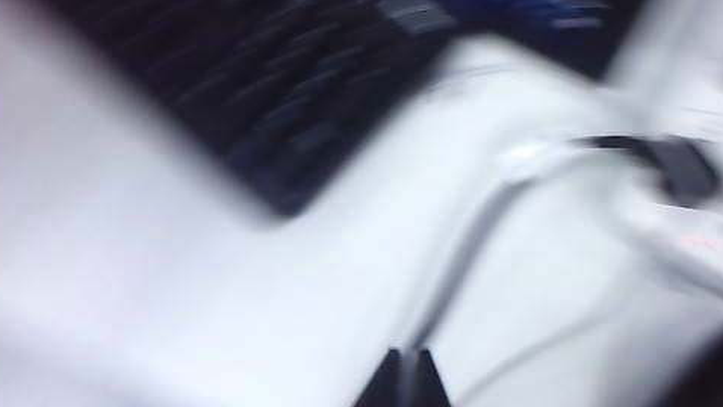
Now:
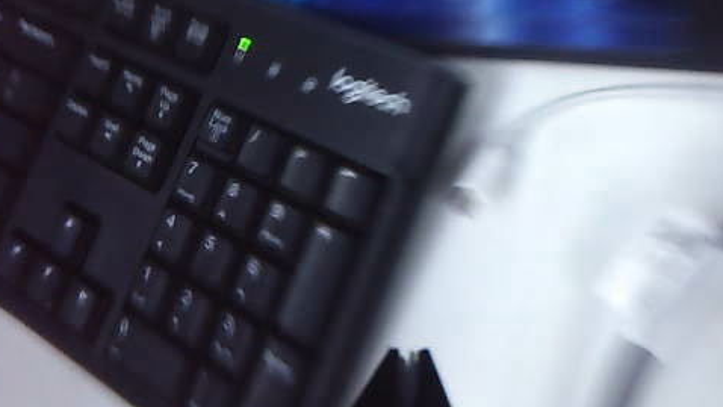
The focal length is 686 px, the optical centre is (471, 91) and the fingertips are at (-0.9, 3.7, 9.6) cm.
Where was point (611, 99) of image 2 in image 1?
[525, 76]
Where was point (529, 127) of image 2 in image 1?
[476, 74]
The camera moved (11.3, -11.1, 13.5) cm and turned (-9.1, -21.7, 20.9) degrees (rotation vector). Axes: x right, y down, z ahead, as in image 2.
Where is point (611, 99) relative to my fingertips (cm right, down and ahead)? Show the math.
Match in image 1: (525, 76)
Lens distortion: small
With the camera's turn undone = (525, 76) rotated by (9.1, 21.7, -20.9) degrees = (774, -113)
Disparity in y = -113 − 99 = -212 px
Pixels from centre = -113 − 91 = -204 px
Depth = (focal length × move down − pixels from centre × move ahead) ÷ disparity = (686 × (-11.1) − (-204) × 13.5) ÷ (-212) = (-7614.6 − (-2754)) ÷ (-212) = -4860.6 ÷ (-212) = 22.9 cm
Right of the camera = (x − centre x) × depth ÷ focal length = (611 − 471) × 22.9 ÷ 686 = 4.7 cm
Down from the camera = (y − centre y) × depth ÷ focal length = (99 − 91) × 22.9 ÷ 686 = 0.3 cm
From the fingertips = (right, down, depth) − fingertips = (4.7, 0.3, 22.9) − (-0.9, 3.7, 9.6) = (5.6, -3.4, 13.3) cm
Between the fingers? no
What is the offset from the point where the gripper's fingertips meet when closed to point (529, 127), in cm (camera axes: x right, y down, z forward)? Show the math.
Match in image 1: (476, 74)
Lens distortion: small
With the camera's turn undone = (476, 74) rotated by (9.1, 21.7, -20.9) degrees = (718, -92)
Disparity in y = -92 − 127 = -219 px
Pixels from centre = -92 − 91 = -183 px
Depth = (focal length × move down − pixels from centre × move ahead) ÷ disparity = (686 × (-11.1) − (-183) × 13.5) ÷ (-219) = (-7614.6 − (-2470.5)) ÷ (-219) = -5144.1 ÷ (-219) = 23.5 cm
Right of the camera = (x − centre x) × depth ÷ focal length = (529 − 471) × 23.5 ÷ 686 = 2.0 cm
Down from the camera = (y − centre y) × depth ÷ focal length = (127 − 91) × 23.5 ÷ 686 = 1.2 cm
From the fingertips = (right, down, depth) − fingertips = (2.0, 1.2, 23.5) − (-0.9, 3.7, 9.6) = (2.9, -2.5, 13.9) cm
Between the fingers? no
